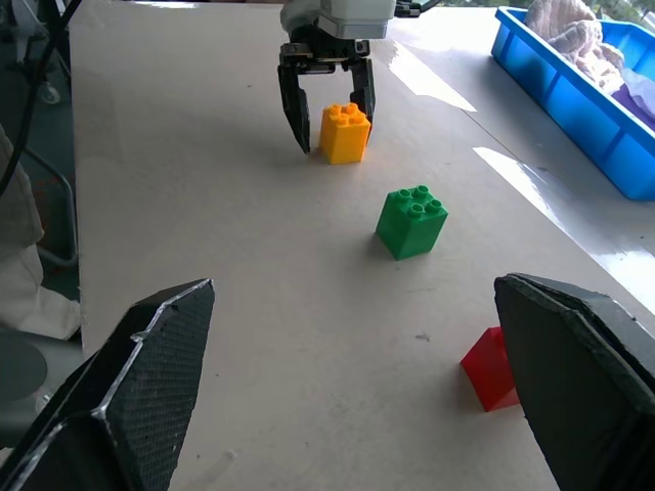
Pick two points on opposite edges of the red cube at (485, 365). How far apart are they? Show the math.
Actual size ≈ 3.6 cm
Edge pixels: (479, 338), (496, 409)
Apparent size = sqrt((496 - 479)^2 + (409 - 338)^2) = 73 px
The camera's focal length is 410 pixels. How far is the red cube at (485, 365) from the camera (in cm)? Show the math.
Depth = focal length * actual size / apparent size = 410 * 3.6 / 73 = 20.2 cm
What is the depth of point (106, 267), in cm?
24.0
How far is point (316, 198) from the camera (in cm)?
30.8
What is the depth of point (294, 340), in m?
0.222
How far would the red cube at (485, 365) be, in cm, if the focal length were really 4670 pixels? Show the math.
Depth = focal length * actual size / apparent size = 4670 * 3.6 / 73 = 230.3 cm
